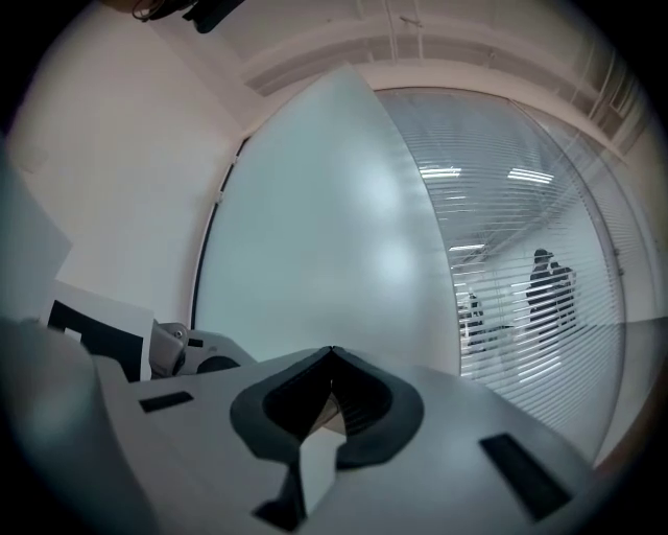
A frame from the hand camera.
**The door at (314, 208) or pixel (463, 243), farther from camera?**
door at (314, 208)

